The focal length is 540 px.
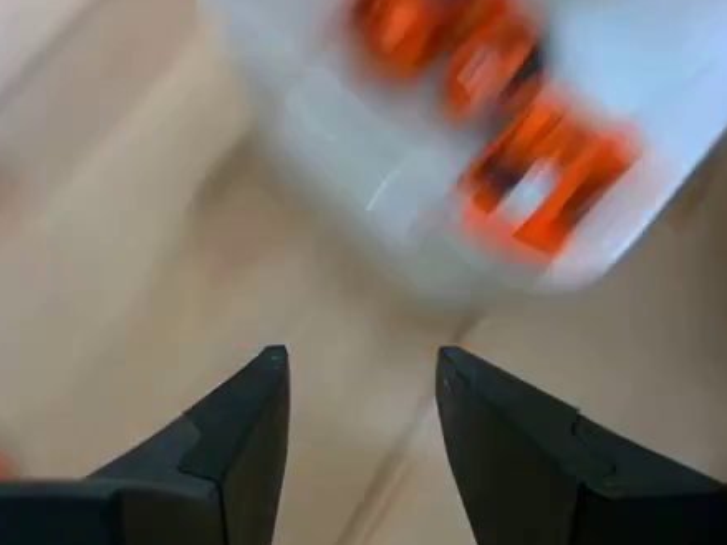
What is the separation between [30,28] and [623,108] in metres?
0.26

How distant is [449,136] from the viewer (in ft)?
0.75

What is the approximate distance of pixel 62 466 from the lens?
17.4 centimetres

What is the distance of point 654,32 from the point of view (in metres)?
0.26

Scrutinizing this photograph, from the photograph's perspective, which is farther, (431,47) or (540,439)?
(431,47)

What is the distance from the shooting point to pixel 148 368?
0.615 feet

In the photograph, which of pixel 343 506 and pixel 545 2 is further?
pixel 545 2

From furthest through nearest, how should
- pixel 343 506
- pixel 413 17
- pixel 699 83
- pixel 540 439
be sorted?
pixel 699 83, pixel 413 17, pixel 343 506, pixel 540 439

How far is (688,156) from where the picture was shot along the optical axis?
151 mm

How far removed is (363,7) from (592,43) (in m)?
0.11

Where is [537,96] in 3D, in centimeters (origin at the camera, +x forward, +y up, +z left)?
(21.4, 6.8, -6.7)

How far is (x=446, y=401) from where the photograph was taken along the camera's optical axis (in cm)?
10.1

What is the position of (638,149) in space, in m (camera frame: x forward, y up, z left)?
(0.207, 0.045, -0.101)

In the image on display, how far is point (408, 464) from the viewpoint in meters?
0.19

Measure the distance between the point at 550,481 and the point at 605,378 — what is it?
0.526 ft

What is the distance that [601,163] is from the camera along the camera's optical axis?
202 mm

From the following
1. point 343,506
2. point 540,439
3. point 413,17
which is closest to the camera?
point 540,439

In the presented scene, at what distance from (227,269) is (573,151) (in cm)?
13.6

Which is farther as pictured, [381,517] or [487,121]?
[487,121]

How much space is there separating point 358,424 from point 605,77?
18.7 cm

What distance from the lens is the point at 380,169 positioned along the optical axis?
8.62 inches

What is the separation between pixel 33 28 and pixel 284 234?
5.74 inches

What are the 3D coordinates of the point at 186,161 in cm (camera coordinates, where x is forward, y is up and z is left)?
(21.3, 4.5, 7.2)
